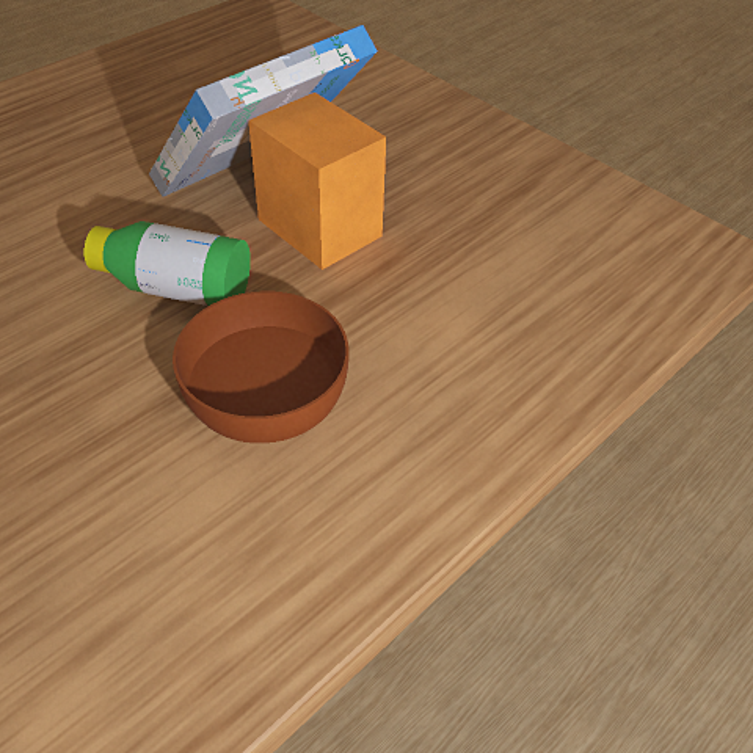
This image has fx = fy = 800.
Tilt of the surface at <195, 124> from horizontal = 90°
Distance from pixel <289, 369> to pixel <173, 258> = 10 centimetres
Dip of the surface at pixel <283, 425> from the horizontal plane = 85°
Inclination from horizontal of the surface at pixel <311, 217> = 90°
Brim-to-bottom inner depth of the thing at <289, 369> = 3 centimetres
